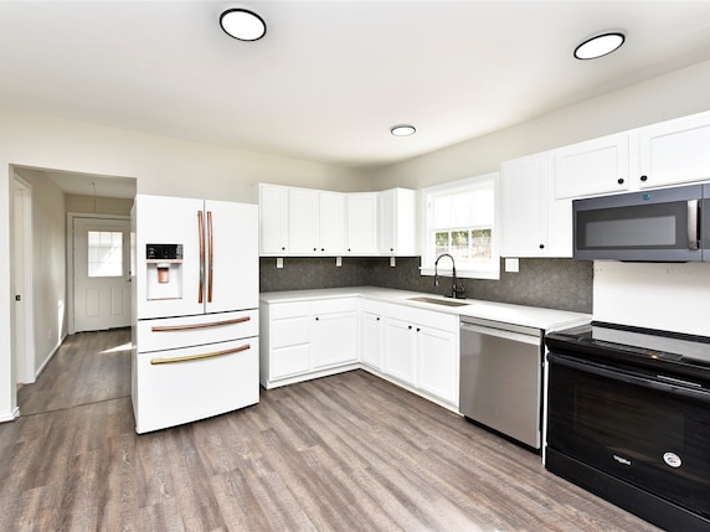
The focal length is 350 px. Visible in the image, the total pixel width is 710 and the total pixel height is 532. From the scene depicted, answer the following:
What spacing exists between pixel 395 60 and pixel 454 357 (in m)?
2.24

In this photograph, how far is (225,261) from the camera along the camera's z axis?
290 cm

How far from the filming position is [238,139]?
3.45 meters

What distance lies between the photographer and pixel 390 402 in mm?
3187

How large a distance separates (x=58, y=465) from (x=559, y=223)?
3745mm

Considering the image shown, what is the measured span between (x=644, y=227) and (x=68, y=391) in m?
4.94

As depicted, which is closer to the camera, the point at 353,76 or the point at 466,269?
the point at 353,76

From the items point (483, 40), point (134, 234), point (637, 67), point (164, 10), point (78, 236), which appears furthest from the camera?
point (78, 236)

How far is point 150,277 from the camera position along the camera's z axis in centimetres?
259

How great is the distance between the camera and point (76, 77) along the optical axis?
7.19 ft

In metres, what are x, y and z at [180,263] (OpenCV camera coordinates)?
(-1.38, -0.02, 2.68)

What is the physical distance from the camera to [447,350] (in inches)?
117

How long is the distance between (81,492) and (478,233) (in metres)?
3.66

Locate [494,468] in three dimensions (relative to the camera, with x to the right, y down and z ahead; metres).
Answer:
(0.88, 1.29, 2.25)

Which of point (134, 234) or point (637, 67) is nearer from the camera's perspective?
point (637, 67)

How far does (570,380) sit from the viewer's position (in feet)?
7.04

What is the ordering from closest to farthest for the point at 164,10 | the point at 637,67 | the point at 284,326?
the point at 164,10
the point at 637,67
the point at 284,326

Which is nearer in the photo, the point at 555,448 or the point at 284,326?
the point at 555,448

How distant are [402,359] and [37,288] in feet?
13.6

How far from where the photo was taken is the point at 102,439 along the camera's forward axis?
8.15 feet

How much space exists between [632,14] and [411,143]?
6.79ft

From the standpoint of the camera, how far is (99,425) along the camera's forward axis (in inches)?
106

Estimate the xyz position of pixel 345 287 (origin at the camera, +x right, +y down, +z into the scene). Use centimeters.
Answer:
(-14, 29, 476)
